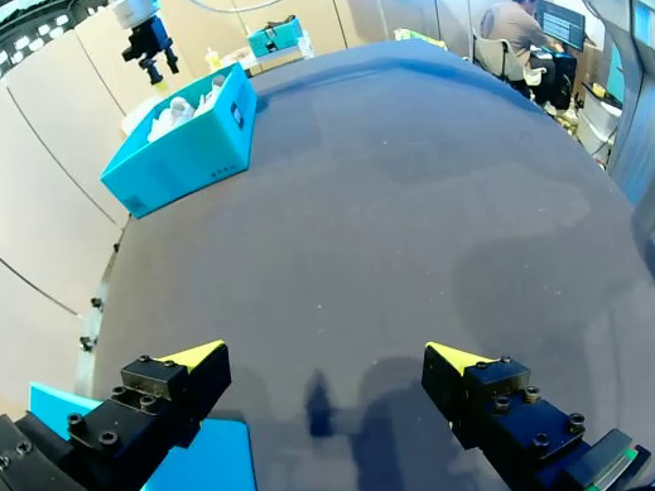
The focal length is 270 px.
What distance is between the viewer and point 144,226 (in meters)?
0.47

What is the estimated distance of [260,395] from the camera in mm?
238

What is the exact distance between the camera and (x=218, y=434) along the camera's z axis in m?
0.21

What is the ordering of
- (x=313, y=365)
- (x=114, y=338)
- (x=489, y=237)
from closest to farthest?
1. (x=313, y=365)
2. (x=489, y=237)
3. (x=114, y=338)

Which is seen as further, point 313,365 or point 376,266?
point 376,266

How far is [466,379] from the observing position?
7.0 centimetres

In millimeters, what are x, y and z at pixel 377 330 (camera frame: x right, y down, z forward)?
(50, 83, 251)

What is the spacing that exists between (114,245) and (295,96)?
80.54 inches

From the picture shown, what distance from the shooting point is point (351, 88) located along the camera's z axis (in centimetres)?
57.2

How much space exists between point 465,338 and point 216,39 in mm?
2740

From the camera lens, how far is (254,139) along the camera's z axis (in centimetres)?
53.1

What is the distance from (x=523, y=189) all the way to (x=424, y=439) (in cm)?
33.4

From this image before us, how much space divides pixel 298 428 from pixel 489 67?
7.704 ft

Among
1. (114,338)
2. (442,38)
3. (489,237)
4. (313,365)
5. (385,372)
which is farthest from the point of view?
(442,38)

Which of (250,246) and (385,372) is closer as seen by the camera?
(385,372)

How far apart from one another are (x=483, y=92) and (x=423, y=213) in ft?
1.35

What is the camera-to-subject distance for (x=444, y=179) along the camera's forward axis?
33.8 cm

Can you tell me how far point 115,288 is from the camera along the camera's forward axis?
1.279ft

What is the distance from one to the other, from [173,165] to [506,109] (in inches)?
26.35

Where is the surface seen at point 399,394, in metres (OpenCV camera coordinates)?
(0.066, 0.136, 0.211)

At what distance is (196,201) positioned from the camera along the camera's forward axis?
45.6 centimetres

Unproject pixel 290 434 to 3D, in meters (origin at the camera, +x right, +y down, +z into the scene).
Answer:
(-0.035, 0.182, 0.208)
